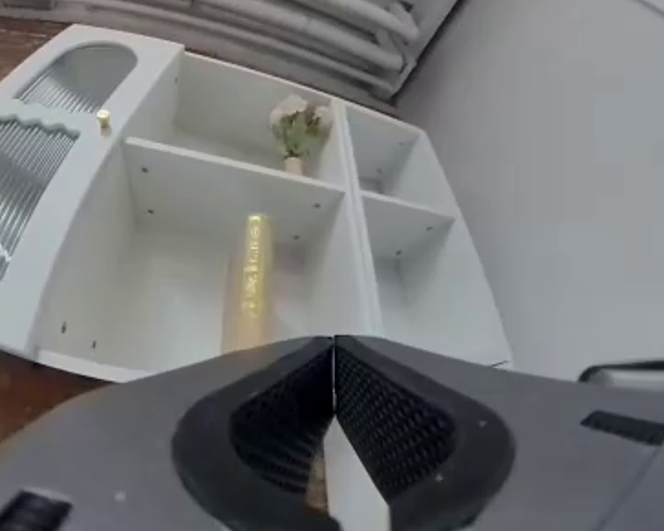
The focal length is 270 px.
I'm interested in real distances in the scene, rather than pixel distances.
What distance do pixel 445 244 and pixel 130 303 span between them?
70.9 cm

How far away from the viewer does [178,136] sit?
0.656 m

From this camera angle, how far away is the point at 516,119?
2.597 feet

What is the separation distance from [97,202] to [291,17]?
1.154 meters

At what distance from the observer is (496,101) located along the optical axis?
86.3cm

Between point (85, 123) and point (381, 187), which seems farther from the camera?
point (381, 187)

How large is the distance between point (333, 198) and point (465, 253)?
1.086ft

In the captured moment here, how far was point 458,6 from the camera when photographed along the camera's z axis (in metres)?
0.986

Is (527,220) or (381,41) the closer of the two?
(527,220)

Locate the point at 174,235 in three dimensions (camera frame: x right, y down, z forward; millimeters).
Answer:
(-359, -56, 583)

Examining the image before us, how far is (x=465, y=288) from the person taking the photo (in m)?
0.599

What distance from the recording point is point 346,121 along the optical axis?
61.1 centimetres

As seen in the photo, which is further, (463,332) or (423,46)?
(423,46)

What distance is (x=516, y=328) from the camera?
2.599ft

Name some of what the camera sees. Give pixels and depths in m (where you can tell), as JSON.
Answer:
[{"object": "yellow book", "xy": [244, 273]}, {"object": "ribbed-glass cabinet door", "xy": [4, 193]}, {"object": "small plant", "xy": [293, 127], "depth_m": 0.580}]

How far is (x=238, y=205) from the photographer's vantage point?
20.51 inches

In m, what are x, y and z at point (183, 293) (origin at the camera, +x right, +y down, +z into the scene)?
(-0.308, 0.069, 0.552)

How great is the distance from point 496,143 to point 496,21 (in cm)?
62.3
